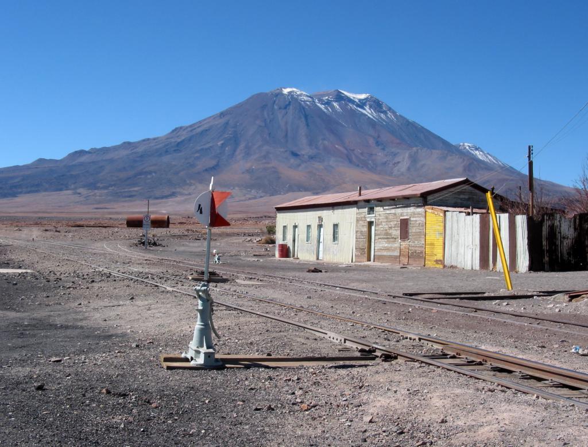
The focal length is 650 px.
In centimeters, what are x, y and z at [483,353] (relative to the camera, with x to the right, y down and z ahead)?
(245, 167, 840)

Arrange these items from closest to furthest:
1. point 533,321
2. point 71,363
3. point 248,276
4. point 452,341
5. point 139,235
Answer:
point 71,363
point 452,341
point 533,321
point 248,276
point 139,235

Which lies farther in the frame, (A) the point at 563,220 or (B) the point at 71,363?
(A) the point at 563,220

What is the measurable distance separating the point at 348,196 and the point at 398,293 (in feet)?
66.6

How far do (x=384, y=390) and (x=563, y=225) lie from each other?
20111mm

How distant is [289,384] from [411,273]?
1898 cm

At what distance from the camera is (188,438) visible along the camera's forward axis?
528 centimetres

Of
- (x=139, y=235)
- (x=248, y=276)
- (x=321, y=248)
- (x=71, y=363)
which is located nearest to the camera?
(x=71, y=363)

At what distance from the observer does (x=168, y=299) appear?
1520 cm

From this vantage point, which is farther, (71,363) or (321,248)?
(321,248)

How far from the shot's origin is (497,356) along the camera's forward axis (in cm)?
816

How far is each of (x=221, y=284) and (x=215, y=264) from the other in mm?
10950

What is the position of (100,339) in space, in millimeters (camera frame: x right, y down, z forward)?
(-2899, 1745, 9773)

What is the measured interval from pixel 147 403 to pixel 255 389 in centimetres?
115

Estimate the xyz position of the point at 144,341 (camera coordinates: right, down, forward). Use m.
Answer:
(-2.20, 1.74, 9.59)

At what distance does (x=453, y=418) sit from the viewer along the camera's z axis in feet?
18.7

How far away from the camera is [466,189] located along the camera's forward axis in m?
31.1

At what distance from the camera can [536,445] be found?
16.4 ft

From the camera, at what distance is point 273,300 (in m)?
15.3

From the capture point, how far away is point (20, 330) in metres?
10.6

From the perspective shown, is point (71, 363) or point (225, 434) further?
point (71, 363)

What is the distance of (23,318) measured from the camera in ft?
39.4

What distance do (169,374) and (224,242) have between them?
174ft
